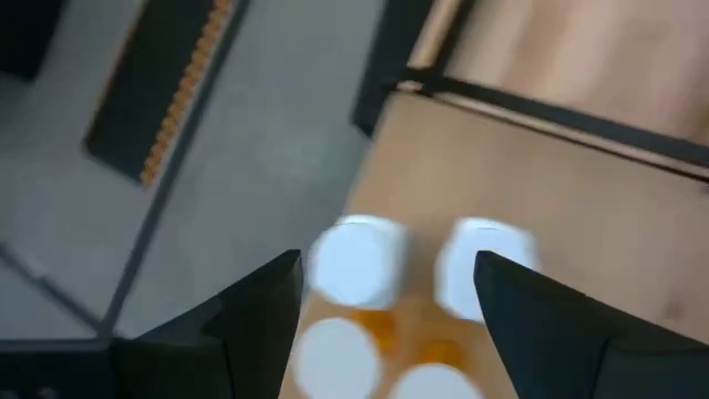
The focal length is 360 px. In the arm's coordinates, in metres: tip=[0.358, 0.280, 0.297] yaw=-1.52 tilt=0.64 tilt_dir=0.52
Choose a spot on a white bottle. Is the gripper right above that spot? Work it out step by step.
White bottle: pixel (360, 249)
Going straight down, the gripper lands at: (440, 273)
Error right in the image ~ -0.028 m
Error up in the image ~ 0.009 m
Image right, in the arm's axes = (cos(yaw), sin(yaw)) = (cos(-1.52), sin(-1.52)) = (0.051, -0.999)
Image up, in the arm's axes = (-sin(yaw), cos(yaw)) = (0.999, 0.051)
Move = error right * image right + error up * image up = -0.028 * (0.051, -0.999) + 0.009 * (0.999, 0.051) = (0.008, 0.028) m
Target = tip + move = (0.358, 0.280) + (0.008, 0.028) = (0.366, 0.308) m
Length of the move = sqrt(0.008**2 + 0.028**2) = 0.029 m
Lined up (within 0.02 m)? 0.029 >= 0.02, so no
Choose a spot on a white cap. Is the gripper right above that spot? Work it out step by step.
White cap: pixel (338, 361)
Going straight down, the gripper lands at: (440, 273)
Error right in the image ~ -0.047 m
Error up in the image ~ -0.047 m
Image right, in the arm's axes = (cos(yaw), sin(yaw)) = (cos(-1.52), sin(-1.52)) = (0.051, -0.999)
Image up, in the arm's axes = (-sin(yaw), cos(yaw)) = (0.999, 0.051)
Move = error right * image right + error up * image up = -0.047 * (0.051, -0.999) + (-0.047) * (0.999, 0.051) = (-0.049, 0.045) m
Target = tip + move = (0.358, 0.280) + (-0.049, 0.045) = (0.309, 0.325) m
Length of the move = sqrt((-0.049)**2 + 0.045**2) = 0.067 m
Lined up (within 0.02 m)? 0.067 >= 0.02, so no
